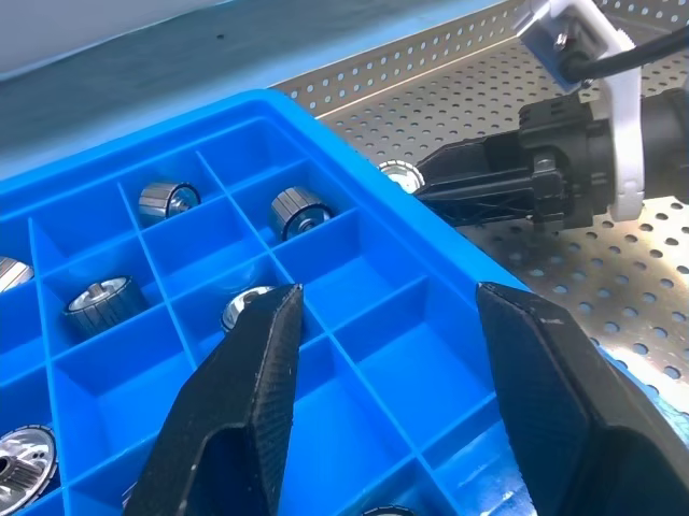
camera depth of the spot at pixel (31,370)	6.8 inches
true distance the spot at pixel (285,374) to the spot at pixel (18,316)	7.9 inches
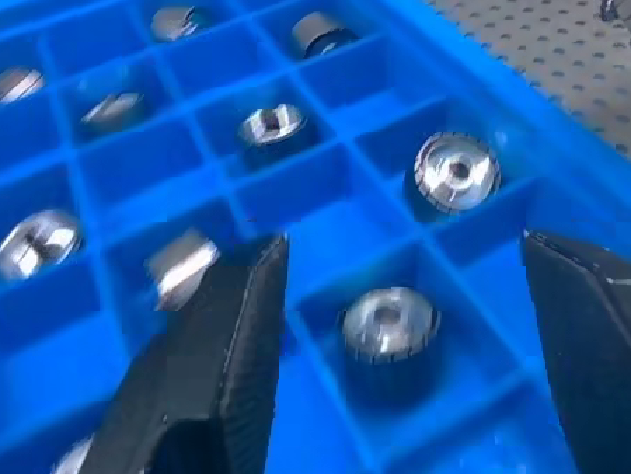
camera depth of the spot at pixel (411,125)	9.0 inches
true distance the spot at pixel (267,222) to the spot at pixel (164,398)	6.5 inches
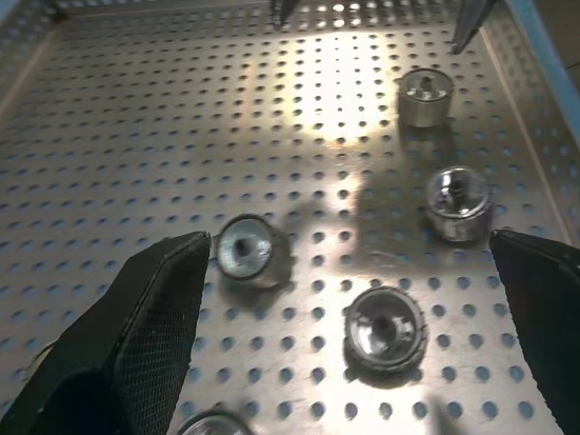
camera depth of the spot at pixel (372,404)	7.2 inches
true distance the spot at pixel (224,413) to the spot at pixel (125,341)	5.6 inches
